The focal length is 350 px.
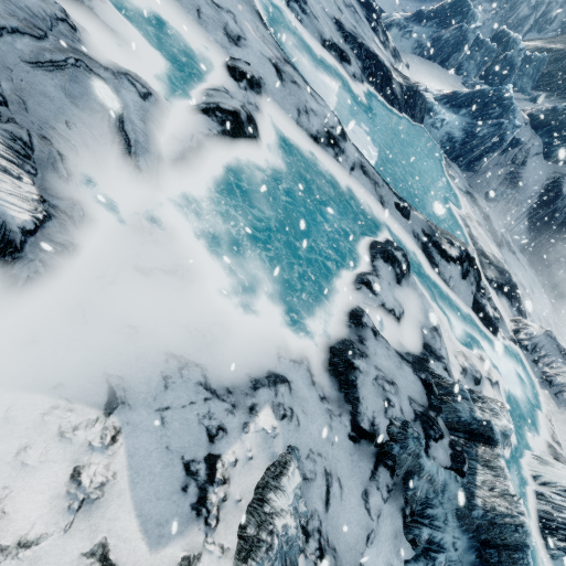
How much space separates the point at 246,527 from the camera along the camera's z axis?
120 inches

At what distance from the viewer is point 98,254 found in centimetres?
374

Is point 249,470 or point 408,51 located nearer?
point 249,470

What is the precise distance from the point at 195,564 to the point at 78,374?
1760 mm

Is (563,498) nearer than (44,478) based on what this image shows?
No

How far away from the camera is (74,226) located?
3586mm

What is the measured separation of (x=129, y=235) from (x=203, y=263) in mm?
967

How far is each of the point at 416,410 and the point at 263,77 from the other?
309 inches

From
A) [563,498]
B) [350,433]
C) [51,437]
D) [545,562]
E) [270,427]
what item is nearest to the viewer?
[51,437]

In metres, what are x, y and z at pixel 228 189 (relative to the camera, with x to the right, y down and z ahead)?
(-0.91, -1.59, 6.08)

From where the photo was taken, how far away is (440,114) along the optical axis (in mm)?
27454

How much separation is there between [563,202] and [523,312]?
20.0 m

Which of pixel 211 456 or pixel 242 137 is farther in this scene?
pixel 242 137

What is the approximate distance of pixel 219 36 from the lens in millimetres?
7782

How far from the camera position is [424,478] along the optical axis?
4781 mm

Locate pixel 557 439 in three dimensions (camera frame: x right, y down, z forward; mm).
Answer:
(9555, 5455, 11785)

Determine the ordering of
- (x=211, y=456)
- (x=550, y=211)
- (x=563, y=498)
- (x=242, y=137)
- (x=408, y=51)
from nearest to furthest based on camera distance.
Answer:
(x=211, y=456) < (x=242, y=137) < (x=563, y=498) < (x=550, y=211) < (x=408, y=51)

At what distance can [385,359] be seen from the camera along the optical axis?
5996mm

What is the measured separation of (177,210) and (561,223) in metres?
37.0

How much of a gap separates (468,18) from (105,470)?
48.3m

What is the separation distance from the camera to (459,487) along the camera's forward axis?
5.03 metres

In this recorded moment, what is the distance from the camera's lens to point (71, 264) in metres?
3.51

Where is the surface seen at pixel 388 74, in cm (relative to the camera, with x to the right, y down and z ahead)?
(609, -1192, 2025)
